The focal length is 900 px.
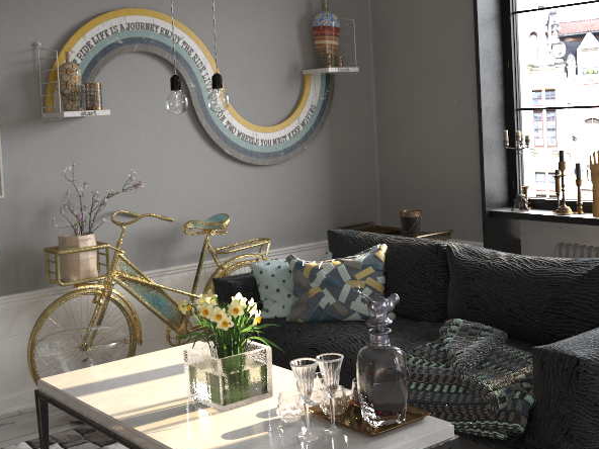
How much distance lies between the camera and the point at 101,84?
4.85 metres

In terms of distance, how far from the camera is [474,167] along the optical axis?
17.9 ft

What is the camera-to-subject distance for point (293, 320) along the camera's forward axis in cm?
453

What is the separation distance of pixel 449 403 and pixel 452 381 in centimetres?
11

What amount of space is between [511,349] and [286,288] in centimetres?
138

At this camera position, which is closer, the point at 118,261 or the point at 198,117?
the point at 118,261

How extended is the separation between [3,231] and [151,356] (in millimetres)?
1397

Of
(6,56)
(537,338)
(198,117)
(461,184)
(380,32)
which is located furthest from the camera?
(380,32)

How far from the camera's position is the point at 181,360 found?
3.57 metres

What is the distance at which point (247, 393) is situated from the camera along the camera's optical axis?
118 inches

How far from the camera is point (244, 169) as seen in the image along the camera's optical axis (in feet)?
18.0

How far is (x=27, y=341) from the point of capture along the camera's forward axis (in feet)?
15.5

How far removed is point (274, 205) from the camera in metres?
5.63

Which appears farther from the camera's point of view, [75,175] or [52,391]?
[75,175]

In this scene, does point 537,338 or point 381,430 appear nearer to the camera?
point 381,430

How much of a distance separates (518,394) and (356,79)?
3.16m

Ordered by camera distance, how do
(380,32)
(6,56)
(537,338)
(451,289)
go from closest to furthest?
(537,338) → (451,289) → (6,56) → (380,32)

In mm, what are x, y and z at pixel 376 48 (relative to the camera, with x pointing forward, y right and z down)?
(6000, 526, -1199)

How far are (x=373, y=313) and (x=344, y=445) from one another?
0.39 meters

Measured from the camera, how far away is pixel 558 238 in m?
5.38

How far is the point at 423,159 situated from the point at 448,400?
102 inches

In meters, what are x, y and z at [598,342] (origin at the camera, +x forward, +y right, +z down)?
(3.24, 1.07, 0.42)

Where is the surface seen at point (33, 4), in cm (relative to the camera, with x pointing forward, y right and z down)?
(459, -138, -114)
